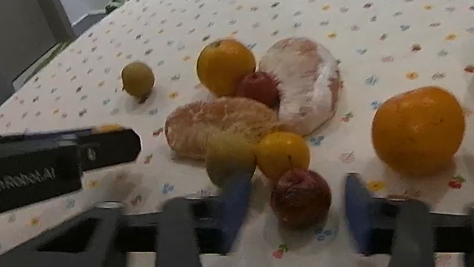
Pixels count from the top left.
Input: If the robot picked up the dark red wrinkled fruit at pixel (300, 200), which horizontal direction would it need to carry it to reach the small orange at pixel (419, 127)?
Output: right
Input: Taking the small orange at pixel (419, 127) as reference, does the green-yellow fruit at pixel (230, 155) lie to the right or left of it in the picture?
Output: left
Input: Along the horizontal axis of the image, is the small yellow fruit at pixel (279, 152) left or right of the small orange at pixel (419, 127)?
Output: left
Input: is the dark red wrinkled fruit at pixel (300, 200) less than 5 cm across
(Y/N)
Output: Y
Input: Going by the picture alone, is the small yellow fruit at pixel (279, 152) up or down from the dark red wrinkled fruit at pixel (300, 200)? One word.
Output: up
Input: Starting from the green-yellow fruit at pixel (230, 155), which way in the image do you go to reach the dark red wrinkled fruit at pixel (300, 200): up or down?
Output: down
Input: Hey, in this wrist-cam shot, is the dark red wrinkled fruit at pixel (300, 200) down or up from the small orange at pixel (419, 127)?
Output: down
